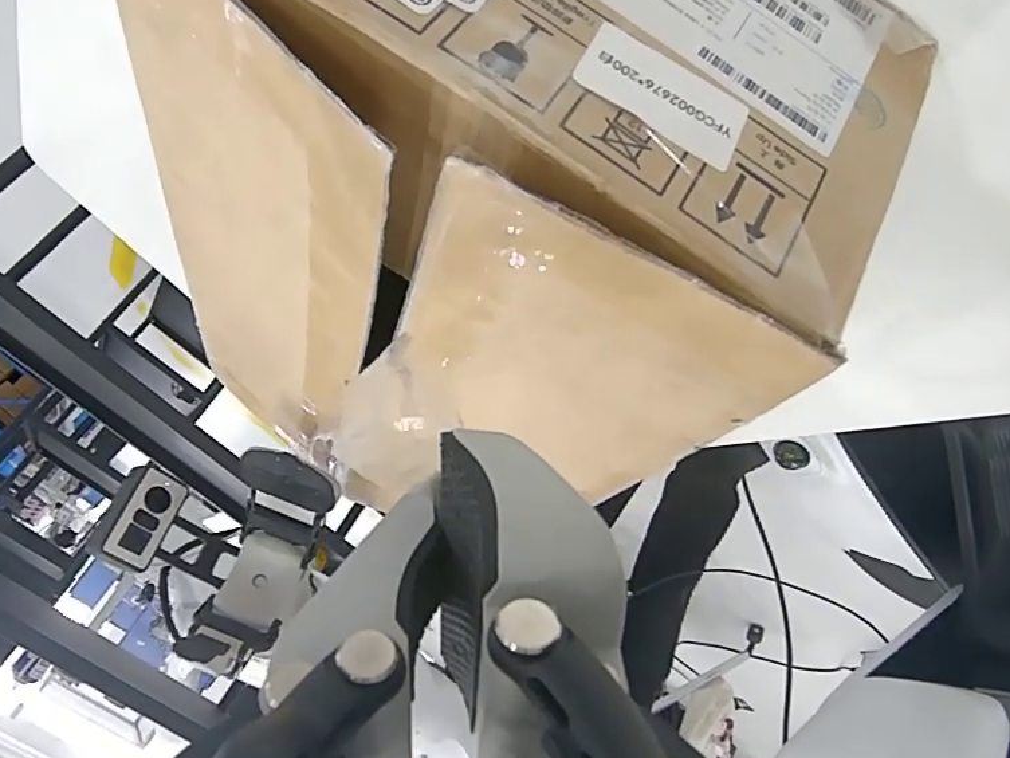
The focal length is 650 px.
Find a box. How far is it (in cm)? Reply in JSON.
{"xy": [441, 26], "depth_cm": 16.2}
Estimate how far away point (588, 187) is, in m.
0.163
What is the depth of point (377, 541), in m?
0.108
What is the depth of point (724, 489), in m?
1.227
